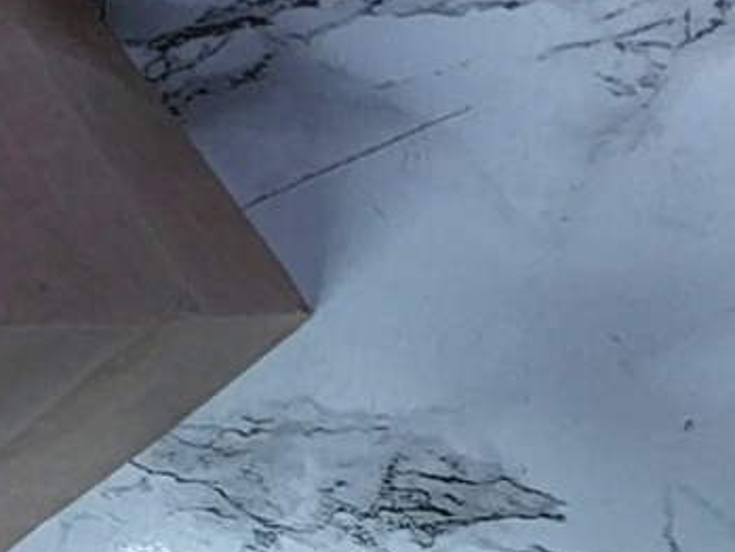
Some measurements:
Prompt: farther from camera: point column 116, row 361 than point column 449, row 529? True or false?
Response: false

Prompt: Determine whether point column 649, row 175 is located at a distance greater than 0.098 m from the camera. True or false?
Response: true

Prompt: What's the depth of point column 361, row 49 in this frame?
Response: In camera coordinates, point column 361, row 49 has a depth of 0.159 m.

